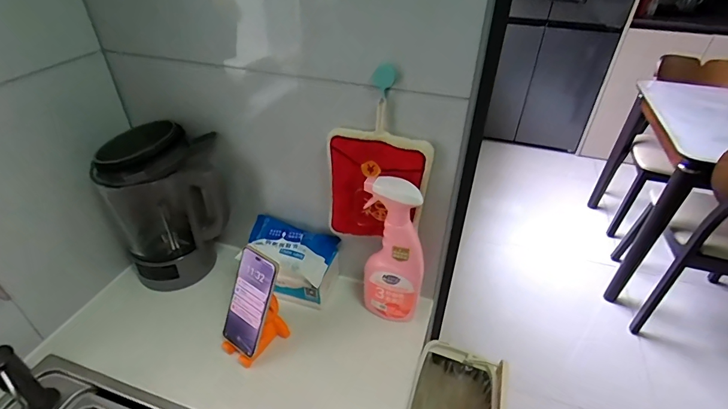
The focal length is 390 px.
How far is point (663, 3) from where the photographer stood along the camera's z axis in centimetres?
204.8

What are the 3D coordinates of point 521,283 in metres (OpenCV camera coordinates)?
(0.725, 0.366, 1.820)

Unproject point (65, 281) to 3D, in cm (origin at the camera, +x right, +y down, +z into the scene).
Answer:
(-54.2, 14.1, 71.6)

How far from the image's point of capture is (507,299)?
1.805 meters

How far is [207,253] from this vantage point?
78.2 cm

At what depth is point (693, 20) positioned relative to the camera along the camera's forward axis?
6.837 feet

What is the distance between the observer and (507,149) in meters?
2.691

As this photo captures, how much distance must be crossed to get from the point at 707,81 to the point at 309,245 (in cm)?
212.3

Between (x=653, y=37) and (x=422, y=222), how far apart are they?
2102mm

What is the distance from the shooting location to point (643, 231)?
64.00 inches

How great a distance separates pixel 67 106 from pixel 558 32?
94.22 inches

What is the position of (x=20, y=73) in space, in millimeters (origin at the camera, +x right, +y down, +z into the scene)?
(-556, -212, 639)

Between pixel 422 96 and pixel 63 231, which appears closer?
pixel 422 96

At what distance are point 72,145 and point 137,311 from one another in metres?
0.319

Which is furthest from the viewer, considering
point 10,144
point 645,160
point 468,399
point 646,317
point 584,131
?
point 584,131

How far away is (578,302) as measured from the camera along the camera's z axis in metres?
1.705

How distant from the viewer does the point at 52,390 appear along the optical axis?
1.922 feet

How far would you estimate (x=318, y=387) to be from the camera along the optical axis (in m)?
0.689

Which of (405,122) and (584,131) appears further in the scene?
(584,131)

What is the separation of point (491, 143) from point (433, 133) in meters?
2.293

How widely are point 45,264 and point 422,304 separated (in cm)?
68.0

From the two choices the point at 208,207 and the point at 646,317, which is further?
the point at 646,317

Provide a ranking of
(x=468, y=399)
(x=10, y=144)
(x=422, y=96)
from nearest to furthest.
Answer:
(x=422, y=96) → (x=10, y=144) → (x=468, y=399)
